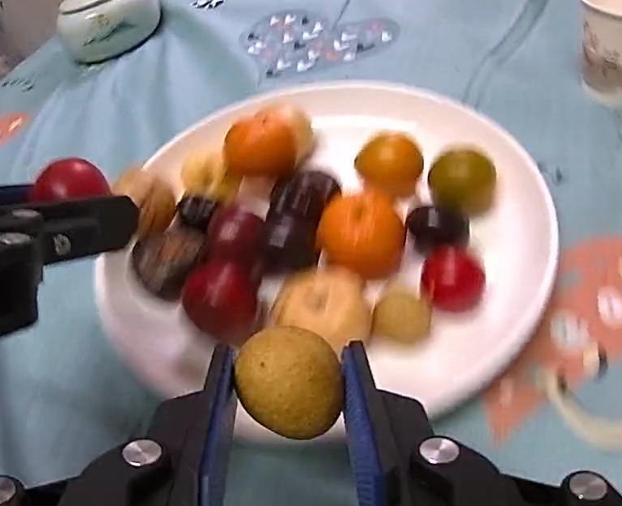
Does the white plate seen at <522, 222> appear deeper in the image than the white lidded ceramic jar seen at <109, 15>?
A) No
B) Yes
A)
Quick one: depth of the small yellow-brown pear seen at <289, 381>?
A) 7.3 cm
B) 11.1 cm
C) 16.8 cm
B)
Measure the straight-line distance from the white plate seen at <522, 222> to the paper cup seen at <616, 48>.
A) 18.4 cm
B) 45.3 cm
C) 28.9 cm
A)
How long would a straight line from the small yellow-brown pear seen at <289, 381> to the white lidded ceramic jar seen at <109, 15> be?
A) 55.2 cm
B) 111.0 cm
A)
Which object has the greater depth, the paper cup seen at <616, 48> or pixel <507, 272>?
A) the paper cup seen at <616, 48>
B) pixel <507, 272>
A)
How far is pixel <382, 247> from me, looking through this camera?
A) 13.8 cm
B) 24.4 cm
B)
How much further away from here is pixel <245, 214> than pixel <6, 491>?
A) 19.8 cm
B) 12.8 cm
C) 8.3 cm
A)
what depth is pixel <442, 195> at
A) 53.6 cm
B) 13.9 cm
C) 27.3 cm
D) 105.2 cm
C)
